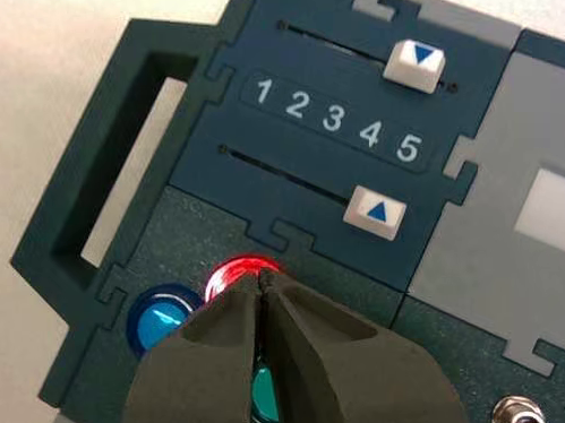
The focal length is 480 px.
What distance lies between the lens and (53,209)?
0.621 feet

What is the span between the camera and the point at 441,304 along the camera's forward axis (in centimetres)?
17.9

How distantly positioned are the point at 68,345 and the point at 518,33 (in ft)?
0.689

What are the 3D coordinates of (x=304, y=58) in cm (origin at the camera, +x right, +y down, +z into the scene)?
(0.8, -6.1, 19.1)

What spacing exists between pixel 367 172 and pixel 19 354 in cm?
22.7

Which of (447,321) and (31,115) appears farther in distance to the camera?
(31,115)

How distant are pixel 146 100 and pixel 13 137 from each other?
0.452 ft

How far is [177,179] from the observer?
0.617 ft

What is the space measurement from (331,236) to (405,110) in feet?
0.183

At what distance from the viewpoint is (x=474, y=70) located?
18.7 centimetres

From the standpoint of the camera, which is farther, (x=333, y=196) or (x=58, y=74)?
(x=58, y=74)

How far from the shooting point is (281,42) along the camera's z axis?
0.631 ft

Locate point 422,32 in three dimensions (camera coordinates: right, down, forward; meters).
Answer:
(0.053, -0.069, 0.190)

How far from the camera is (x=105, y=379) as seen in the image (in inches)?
7.11

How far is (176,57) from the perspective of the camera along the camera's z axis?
0.641 ft

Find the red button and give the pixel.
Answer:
[241,267]

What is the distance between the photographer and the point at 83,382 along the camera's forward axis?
18.1cm
